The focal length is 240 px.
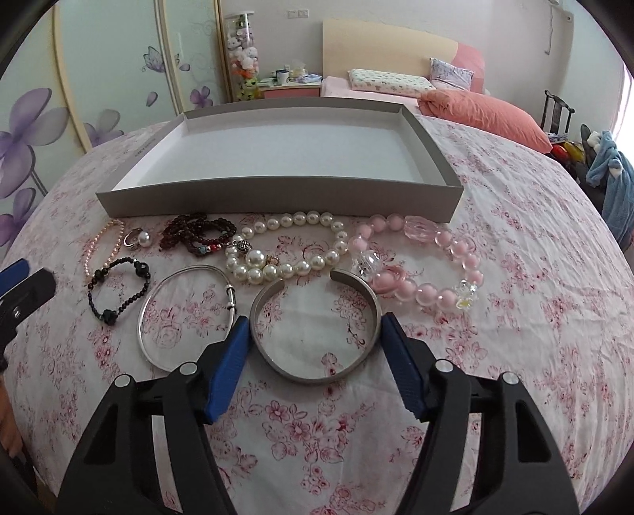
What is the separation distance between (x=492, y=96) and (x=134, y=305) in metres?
2.853

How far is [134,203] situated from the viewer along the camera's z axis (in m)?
0.169

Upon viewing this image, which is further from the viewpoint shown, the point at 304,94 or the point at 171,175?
the point at 304,94

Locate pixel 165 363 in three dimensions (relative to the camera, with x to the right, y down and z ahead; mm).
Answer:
(-84, 59, 107)

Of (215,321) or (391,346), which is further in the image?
(215,321)

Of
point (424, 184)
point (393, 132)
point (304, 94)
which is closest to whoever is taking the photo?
point (424, 184)

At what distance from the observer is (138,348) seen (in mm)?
111

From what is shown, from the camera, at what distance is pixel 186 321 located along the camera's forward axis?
124 mm

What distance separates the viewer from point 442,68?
136.2cm

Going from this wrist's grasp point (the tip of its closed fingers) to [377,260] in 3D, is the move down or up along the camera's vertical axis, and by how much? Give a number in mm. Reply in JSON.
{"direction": "up", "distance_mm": 35}

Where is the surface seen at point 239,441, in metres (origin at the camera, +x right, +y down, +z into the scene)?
(-0.036, 0.086, 0.085)

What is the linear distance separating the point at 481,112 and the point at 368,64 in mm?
1234

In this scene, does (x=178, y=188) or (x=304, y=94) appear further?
(x=304, y=94)

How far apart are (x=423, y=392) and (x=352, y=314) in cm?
6.7

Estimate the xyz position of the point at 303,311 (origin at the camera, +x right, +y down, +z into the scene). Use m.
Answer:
(-0.007, 0.029, 0.129)

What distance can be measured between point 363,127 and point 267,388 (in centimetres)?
29.9

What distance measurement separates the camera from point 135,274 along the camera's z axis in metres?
0.145

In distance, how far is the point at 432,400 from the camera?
6.0 cm

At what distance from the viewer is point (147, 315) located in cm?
12.6

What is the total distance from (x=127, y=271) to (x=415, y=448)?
8.54 inches

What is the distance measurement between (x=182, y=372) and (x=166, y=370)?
0.184 feet

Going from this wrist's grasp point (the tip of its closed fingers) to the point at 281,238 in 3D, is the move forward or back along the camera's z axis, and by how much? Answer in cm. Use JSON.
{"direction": "forward", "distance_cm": 3.4}

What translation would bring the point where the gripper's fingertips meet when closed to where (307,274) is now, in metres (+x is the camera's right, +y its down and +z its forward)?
(-0.006, -0.026, 0.015)

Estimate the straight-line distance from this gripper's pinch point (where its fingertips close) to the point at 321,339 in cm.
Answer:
1.1

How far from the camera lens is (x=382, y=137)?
26.0 cm

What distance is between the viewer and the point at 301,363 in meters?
0.111

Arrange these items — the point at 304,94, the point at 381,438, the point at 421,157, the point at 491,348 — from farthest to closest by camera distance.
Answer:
the point at 304,94 → the point at 421,157 → the point at 491,348 → the point at 381,438
